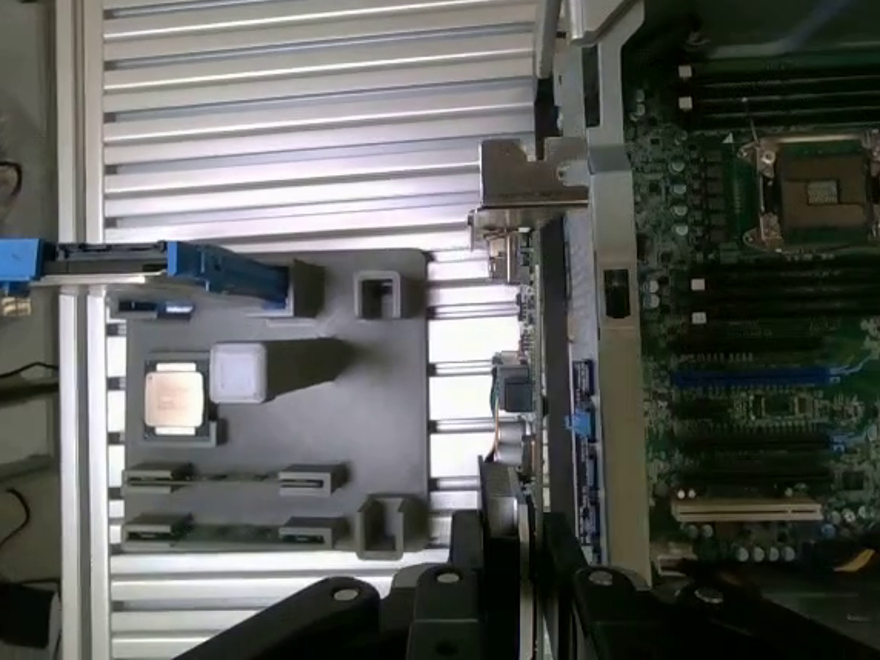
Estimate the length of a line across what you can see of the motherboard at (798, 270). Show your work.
Physical size ~ 31.7 cm
Opposite edges: (789, 57), (811, 555)
Size in the image = sqrt((811 - 789)**2 + (555 - 57)**2) = 498 px
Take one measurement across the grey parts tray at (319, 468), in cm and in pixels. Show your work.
Physical size ~ 21.4 cm
Opposite edges: (126, 404), (426, 404)
Size in the image = 426 - 126 = 300 px
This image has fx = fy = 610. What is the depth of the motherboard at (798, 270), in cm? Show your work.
Depth = focal length * physical size / size in the image = 610 * 31.7 / 498 = 38.8 cm
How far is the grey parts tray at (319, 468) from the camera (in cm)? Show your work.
Depth = focal length * physical size / size in the image = 610 * 21.4 / 300 = 43.5 cm
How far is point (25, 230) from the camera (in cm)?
118.6
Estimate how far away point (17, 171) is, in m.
1.193
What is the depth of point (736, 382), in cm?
38.4
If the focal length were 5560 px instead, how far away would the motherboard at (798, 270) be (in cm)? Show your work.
Depth = focal length * physical size / size in the image = 5560 * 31.7 / 498 = 353.9 cm
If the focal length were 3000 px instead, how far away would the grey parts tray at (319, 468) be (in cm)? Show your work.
Depth = focal length * physical size / size in the image = 3000 * 21.4 / 300 = 214.0 cm
